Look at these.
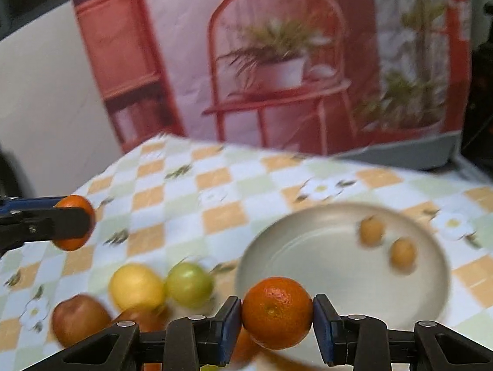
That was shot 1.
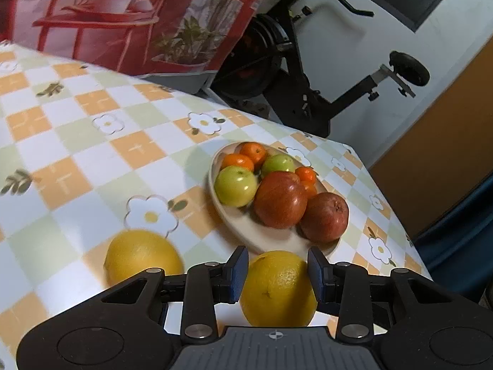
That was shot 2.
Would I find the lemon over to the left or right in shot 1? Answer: left
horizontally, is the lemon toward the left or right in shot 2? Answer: left
